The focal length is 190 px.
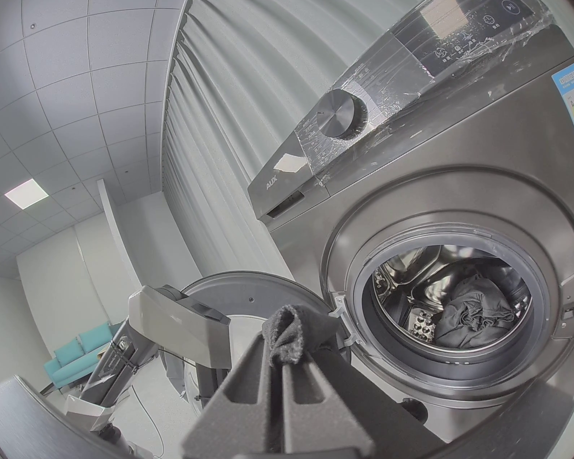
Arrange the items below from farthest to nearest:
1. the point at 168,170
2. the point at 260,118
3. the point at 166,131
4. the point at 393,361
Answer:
the point at 168,170
the point at 166,131
the point at 260,118
the point at 393,361

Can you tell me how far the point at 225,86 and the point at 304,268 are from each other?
136.6 centimetres

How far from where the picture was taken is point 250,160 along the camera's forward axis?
47.50 inches

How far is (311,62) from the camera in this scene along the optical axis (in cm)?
66.2

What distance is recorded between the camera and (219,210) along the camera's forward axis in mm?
1855

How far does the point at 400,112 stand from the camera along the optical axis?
16.1 cm

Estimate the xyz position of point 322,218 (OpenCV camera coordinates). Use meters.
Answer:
(0.061, -0.019, 0.315)

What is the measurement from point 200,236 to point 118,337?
278.4cm

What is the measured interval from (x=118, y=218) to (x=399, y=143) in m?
4.543

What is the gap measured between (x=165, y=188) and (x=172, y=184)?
860 mm

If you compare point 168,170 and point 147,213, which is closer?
point 168,170

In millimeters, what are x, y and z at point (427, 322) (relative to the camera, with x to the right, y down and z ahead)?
(440, 284, 468)

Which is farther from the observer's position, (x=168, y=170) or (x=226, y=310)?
(x=168, y=170)

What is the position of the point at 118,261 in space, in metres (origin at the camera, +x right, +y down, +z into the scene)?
(-3.195, 0.605, 2.721)

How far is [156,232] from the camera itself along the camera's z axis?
359.3cm

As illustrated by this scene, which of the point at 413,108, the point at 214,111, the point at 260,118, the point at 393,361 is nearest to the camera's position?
the point at 413,108

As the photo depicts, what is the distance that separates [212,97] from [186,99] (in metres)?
0.626

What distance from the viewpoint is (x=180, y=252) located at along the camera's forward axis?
3758mm

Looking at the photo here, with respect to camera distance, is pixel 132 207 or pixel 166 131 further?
pixel 132 207

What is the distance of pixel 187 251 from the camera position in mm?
3843

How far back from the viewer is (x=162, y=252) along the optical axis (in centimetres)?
355.9

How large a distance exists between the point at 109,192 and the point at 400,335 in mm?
4580

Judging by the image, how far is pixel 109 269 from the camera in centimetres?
259.7
